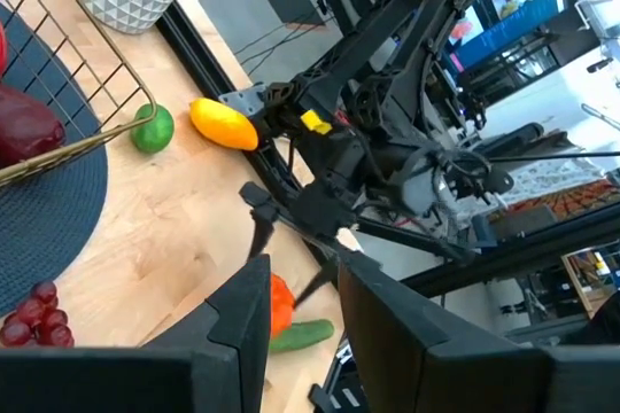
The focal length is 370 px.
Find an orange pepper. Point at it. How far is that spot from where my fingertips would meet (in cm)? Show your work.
Where the fingertips would meet: at (301, 274), depth ≈ 11.0 cm
Orange pepper: at (283, 298), depth ≈ 41.5 cm
Ahead = object depth - fingertip depth = 41.5 - 11.0 = 30.5 cm
Right of the fingertips ≈ 0.8 cm
Down from the fingertips ≈ 8.0 cm
Distance = sqrt(ahead^2 + right^2 + down^2) = sqrt(30.5^2 + 0.8^2 + 8.0^2) = 31.5 cm
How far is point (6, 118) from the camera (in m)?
0.297
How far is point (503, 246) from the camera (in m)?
0.535
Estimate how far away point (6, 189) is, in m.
0.326
